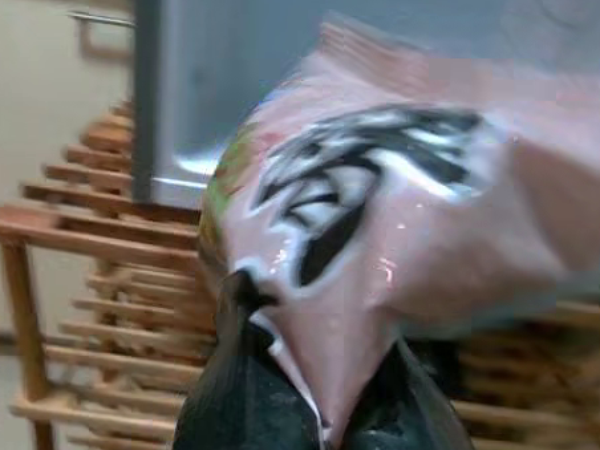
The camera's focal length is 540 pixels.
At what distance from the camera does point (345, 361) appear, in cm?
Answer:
That's 6.3 centimeters.
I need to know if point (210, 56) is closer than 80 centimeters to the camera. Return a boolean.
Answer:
True
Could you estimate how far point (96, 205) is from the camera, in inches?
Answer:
Around 16.1 inches.
